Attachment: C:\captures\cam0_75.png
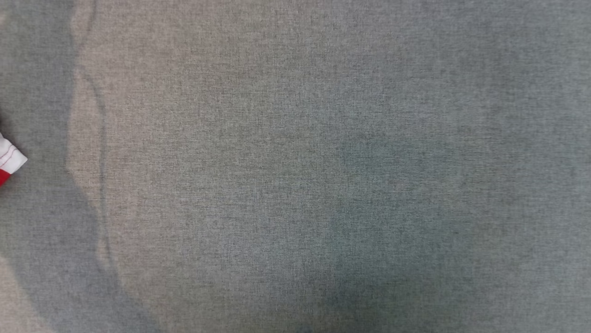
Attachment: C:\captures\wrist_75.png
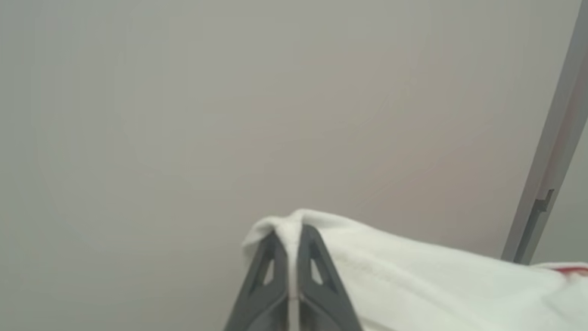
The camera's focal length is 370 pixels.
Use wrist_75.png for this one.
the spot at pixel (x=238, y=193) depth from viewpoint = 334 mm
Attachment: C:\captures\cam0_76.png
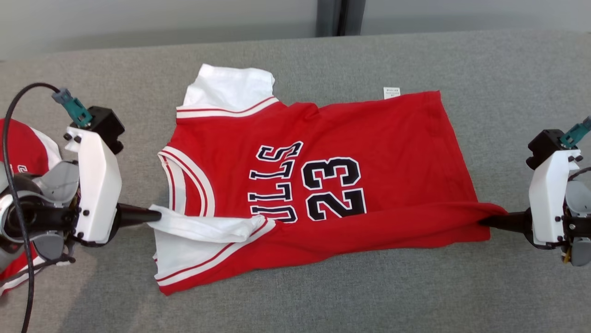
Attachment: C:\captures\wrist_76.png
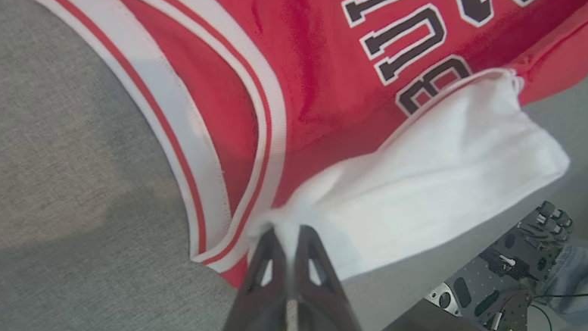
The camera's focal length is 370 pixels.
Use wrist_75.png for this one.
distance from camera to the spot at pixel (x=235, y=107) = 304 mm
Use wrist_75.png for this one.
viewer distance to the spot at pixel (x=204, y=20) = 286 mm
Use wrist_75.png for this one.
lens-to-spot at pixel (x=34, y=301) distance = 310 mm
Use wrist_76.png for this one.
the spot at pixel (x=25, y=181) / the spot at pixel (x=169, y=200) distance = 60 mm
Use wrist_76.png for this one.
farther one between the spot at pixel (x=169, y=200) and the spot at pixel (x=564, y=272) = the spot at pixel (x=564, y=272)
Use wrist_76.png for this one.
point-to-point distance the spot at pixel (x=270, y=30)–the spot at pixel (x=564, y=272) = 793 mm
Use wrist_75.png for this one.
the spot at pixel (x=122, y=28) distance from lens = 268 mm
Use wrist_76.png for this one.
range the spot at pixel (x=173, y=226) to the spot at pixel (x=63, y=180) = 53 mm
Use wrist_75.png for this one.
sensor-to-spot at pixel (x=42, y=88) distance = 263 mm
